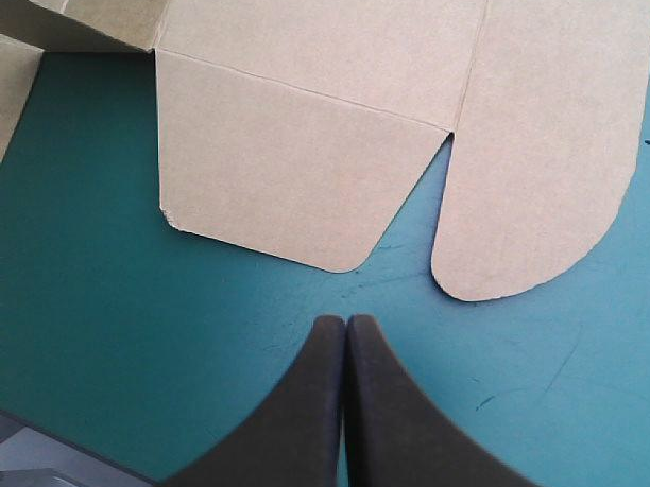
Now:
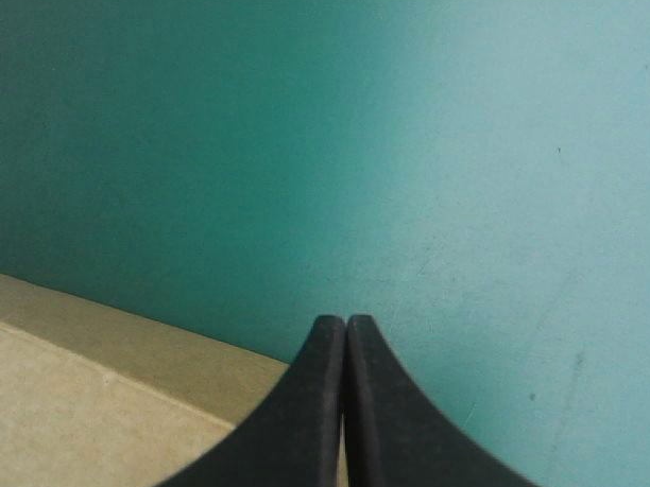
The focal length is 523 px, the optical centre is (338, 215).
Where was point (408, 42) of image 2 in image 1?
out of view
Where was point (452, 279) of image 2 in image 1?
out of view
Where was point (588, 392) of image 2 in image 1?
out of view
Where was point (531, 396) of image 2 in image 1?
out of view
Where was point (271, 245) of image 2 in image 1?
out of view
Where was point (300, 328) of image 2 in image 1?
out of view
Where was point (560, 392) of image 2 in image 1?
out of view
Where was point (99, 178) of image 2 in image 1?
out of view
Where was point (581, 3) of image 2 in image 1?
out of view
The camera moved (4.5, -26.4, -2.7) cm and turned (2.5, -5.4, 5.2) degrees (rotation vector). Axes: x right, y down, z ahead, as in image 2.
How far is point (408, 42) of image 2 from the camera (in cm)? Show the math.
Same point in image 1: out of view, so can't triangulate
Depth by eye ≈ 42.3 cm
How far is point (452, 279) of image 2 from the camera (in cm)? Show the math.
Same point in image 1: out of view, so can't triangulate
Depth by eye ≈ 37.0 cm
